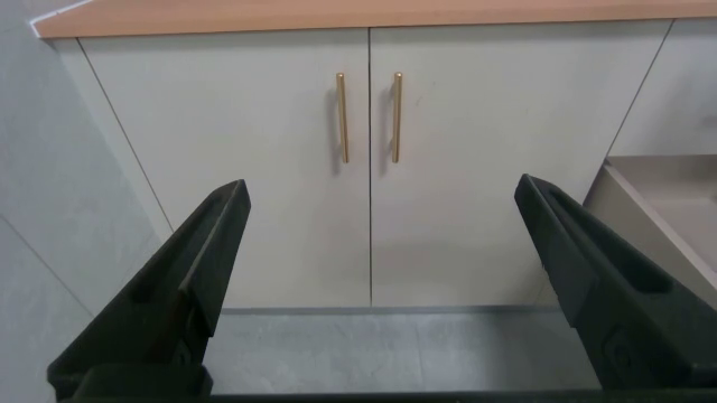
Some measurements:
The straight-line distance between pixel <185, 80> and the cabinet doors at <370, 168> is 315mm.
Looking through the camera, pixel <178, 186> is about 644mm away.
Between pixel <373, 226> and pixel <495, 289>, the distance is 382mm.
